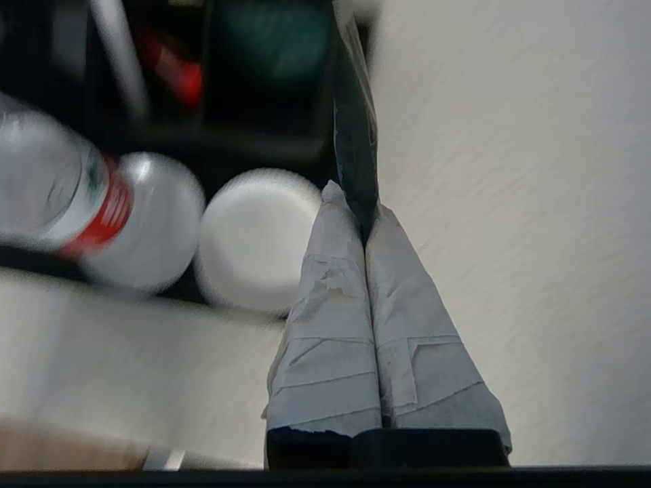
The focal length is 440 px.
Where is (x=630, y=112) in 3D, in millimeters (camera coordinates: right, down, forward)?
(234, -101, 333)

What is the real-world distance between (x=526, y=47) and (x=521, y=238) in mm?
154

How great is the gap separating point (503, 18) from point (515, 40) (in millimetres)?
21

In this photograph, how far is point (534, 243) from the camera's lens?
0.330m

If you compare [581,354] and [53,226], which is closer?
[53,226]

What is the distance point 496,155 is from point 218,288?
9.29 inches

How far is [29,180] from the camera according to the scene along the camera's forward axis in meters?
0.210

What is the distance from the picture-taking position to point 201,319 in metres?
0.332

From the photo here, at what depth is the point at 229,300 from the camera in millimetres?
316

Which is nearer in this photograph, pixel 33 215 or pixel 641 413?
pixel 33 215

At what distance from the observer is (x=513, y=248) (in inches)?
13.05

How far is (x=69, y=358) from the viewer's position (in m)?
0.338

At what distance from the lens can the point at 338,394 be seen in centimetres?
7.7

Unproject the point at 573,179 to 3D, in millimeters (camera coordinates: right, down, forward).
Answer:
(189, -49, 331)

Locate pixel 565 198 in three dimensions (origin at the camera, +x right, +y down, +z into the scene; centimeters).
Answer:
(18.2, -3.4, 33.0)

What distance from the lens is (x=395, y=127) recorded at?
1.150 feet

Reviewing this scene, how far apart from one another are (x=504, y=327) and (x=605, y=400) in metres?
0.087

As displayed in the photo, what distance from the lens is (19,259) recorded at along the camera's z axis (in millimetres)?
346

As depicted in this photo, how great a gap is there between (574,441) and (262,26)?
14.25 inches

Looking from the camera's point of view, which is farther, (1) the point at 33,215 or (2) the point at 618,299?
(2) the point at 618,299

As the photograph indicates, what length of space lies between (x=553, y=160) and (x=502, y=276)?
0.321ft
